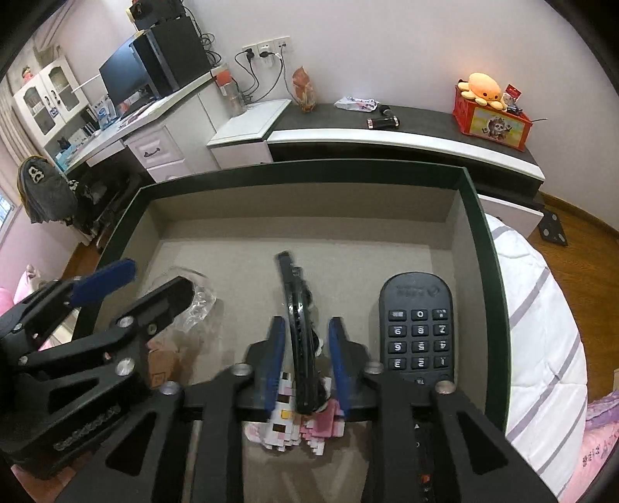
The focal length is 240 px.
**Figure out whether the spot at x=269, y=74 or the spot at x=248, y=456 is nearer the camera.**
the spot at x=248, y=456

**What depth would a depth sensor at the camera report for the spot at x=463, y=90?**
56.7 centimeters

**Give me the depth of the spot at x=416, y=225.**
16.2 centimeters

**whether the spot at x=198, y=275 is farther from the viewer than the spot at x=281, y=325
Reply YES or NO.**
YES

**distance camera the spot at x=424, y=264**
14.9 centimeters

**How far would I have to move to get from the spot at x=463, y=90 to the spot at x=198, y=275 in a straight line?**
103.8 centimeters

